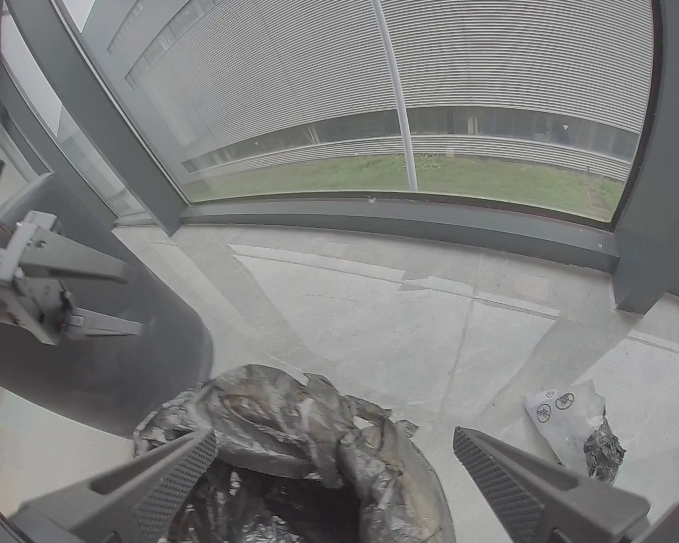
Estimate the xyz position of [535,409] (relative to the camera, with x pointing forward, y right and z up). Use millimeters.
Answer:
(240, 250, -164)

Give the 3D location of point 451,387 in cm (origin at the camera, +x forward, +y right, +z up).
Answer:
(30.6, 15.6, -15.5)

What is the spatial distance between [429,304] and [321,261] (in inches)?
10.13

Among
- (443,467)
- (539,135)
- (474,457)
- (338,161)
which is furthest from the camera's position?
(338,161)

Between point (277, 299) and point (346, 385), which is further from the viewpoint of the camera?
point (277, 299)

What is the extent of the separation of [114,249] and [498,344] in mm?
591

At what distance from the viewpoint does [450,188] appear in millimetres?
502

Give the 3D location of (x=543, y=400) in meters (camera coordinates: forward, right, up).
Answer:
(0.237, 0.258, -0.151)

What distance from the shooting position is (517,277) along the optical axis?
38.6cm

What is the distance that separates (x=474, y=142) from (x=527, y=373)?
0.40 meters

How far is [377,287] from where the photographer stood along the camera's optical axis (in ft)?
1.53

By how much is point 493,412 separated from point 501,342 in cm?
10.4

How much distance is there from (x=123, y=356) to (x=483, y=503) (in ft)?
1.70

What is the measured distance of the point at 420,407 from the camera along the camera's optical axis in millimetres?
301

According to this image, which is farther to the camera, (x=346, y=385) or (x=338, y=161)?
(x=338, y=161)

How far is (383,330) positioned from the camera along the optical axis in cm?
40.0

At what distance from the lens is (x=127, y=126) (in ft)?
2.37

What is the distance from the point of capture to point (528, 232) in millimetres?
396

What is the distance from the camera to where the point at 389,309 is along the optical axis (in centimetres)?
42.5

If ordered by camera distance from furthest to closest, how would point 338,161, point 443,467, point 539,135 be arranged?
point 338,161 → point 539,135 → point 443,467

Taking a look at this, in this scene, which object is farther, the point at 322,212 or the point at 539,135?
the point at 322,212

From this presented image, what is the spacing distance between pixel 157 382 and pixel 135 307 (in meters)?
0.13

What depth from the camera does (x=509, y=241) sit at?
41.7cm
